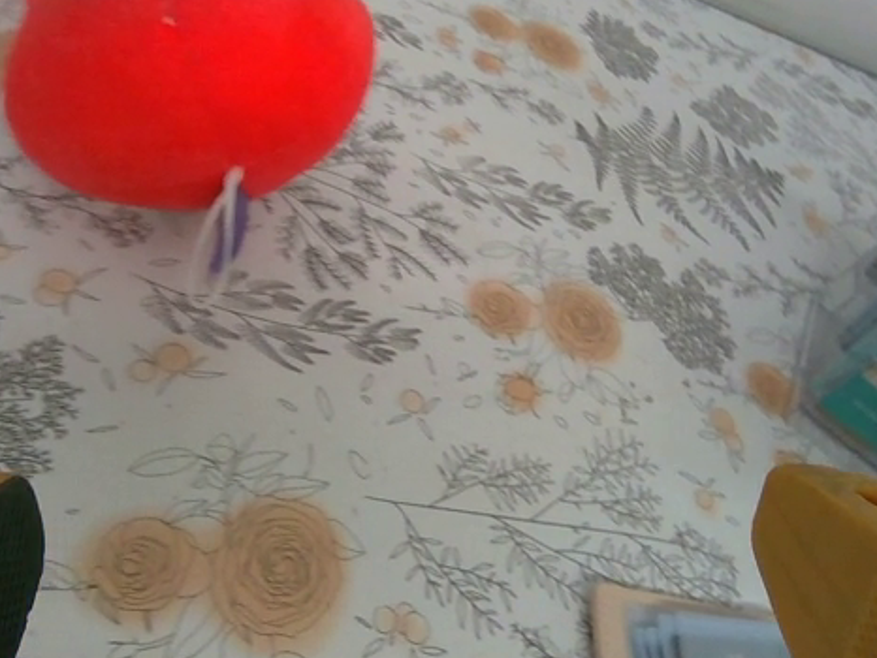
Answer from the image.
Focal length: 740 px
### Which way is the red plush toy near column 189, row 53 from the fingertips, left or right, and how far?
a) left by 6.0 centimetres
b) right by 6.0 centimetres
a)

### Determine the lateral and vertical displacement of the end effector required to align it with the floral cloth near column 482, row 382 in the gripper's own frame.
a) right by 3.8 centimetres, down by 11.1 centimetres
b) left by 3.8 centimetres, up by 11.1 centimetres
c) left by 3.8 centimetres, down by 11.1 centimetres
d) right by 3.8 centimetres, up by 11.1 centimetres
a)

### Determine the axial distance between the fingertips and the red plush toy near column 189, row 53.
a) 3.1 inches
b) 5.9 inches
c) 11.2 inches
b)

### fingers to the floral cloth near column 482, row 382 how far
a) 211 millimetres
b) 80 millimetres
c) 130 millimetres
a)

